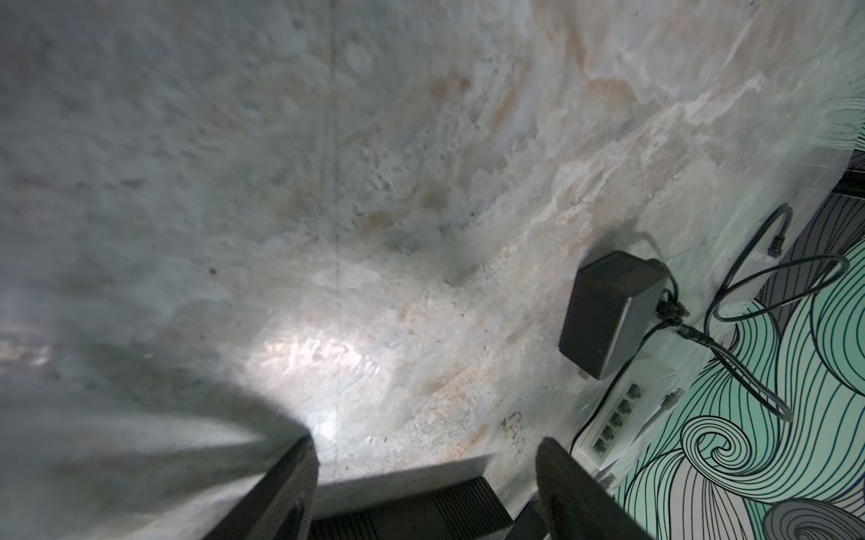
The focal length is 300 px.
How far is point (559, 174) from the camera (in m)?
0.106
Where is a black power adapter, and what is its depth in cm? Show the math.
Location: (617, 291)
Opposite edges: (588, 372), (630, 254)
Span in the image = sqrt((630 - 588)^2 + (372 - 254)^2) = 125 px
Physical span ≈ 5.8 cm
Depth = focal length * physical span / span in the image = 300 * 5.8 / 125 = 13.9 cm
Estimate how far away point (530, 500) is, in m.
0.280
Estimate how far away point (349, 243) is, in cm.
7.4
